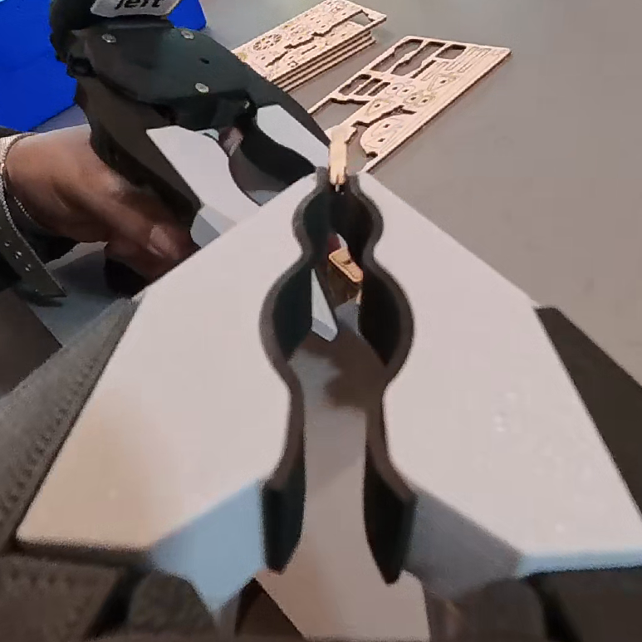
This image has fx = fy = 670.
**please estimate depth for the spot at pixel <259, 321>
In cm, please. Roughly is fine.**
9 cm

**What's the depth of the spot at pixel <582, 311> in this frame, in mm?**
241 mm

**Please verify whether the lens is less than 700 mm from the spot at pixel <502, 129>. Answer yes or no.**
yes

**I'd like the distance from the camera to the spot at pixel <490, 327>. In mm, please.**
91 mm

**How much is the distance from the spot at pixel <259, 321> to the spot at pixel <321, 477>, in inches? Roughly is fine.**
6 in

